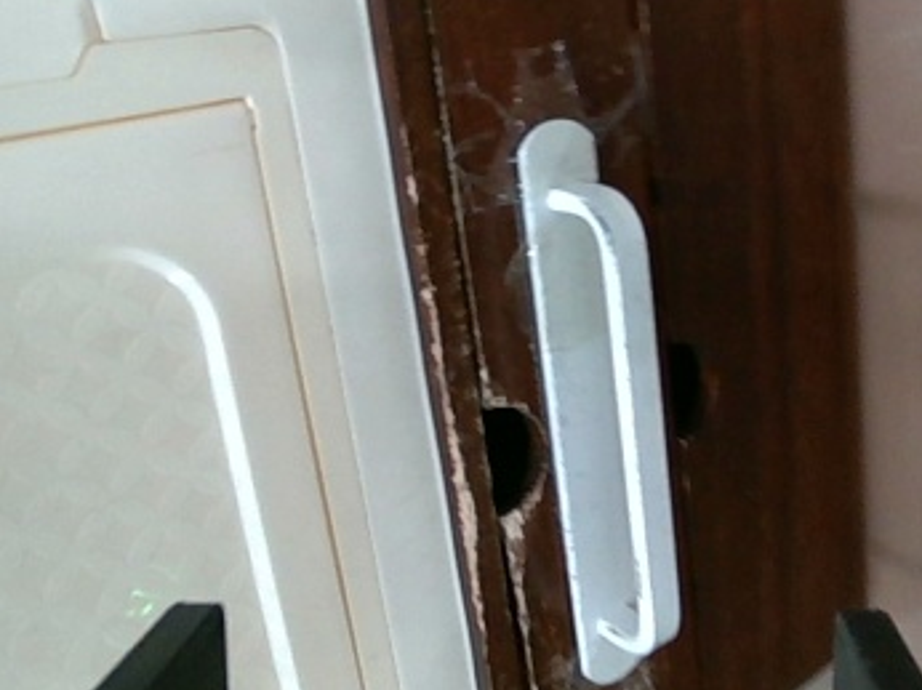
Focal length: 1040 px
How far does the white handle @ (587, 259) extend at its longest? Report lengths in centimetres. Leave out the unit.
19.0
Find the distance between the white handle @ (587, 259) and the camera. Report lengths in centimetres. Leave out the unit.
34.0
